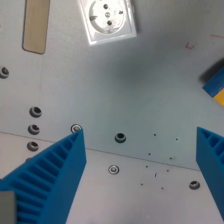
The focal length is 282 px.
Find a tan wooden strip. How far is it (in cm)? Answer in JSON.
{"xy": [35, 23], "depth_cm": 38.4}
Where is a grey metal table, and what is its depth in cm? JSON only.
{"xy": [141, 79], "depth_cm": 41.6}
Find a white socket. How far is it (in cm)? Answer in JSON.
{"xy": [108, 18], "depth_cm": 35.0}
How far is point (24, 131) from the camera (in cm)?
44.8
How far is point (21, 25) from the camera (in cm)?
38.5
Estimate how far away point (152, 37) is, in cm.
39.2
